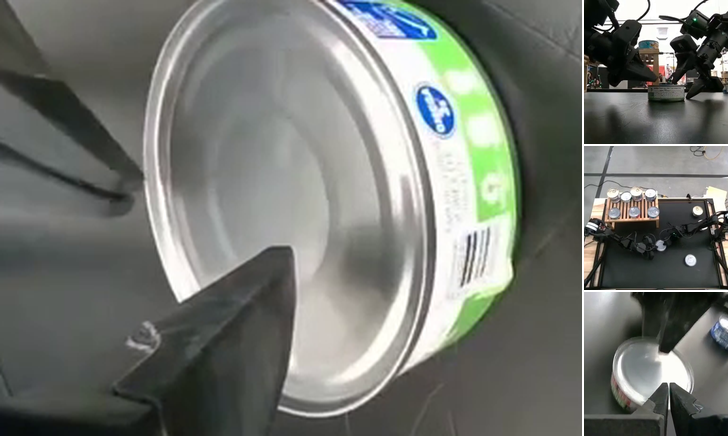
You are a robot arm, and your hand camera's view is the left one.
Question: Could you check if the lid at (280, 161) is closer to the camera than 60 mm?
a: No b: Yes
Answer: a: No

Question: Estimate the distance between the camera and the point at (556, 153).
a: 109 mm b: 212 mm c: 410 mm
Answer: a: 109 mm

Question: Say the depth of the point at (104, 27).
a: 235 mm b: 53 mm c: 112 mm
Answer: a: 235 mm

